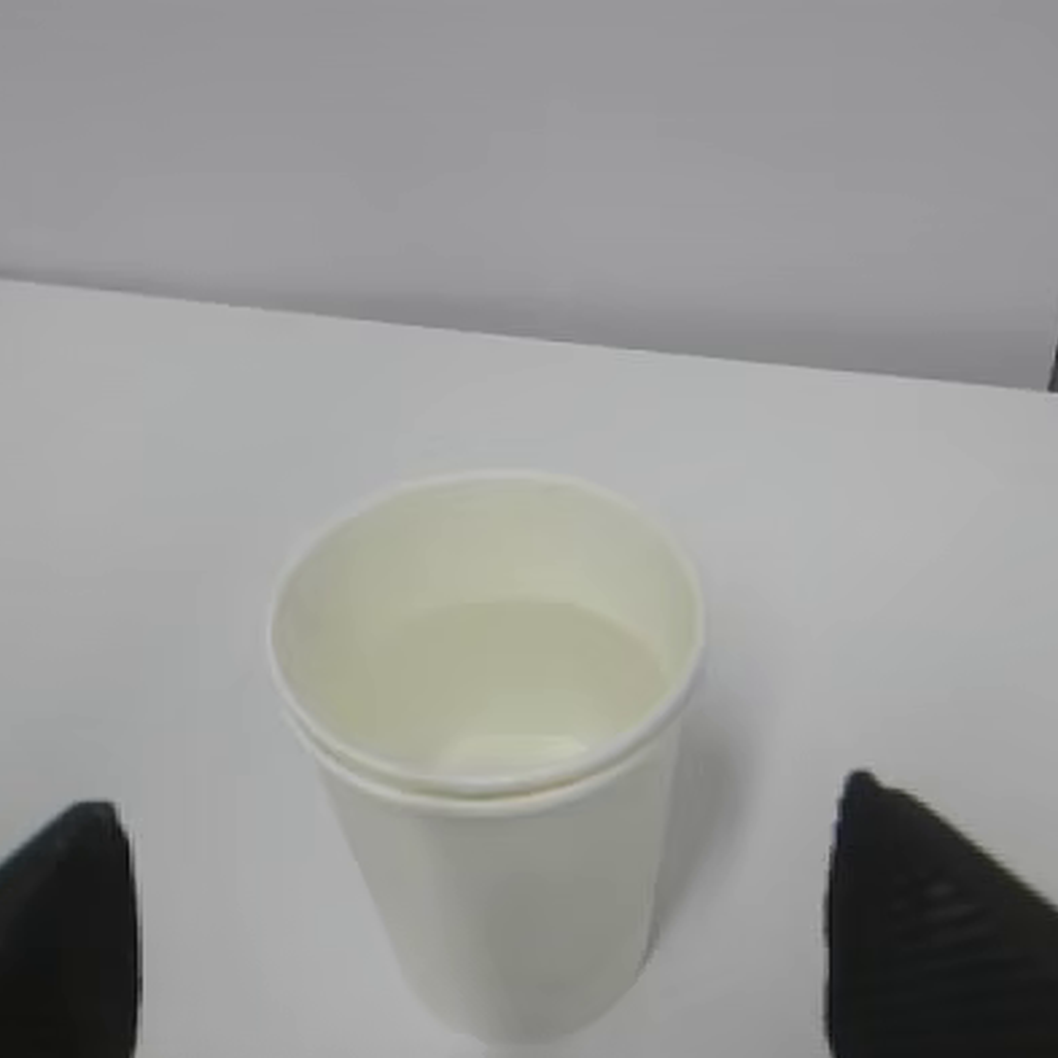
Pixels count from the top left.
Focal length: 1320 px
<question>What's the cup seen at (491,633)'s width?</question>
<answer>0.063 m.</answer>
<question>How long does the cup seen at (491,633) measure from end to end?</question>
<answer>0.104 m.</answer>
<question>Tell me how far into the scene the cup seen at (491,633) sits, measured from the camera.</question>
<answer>0.261 m.</answer>
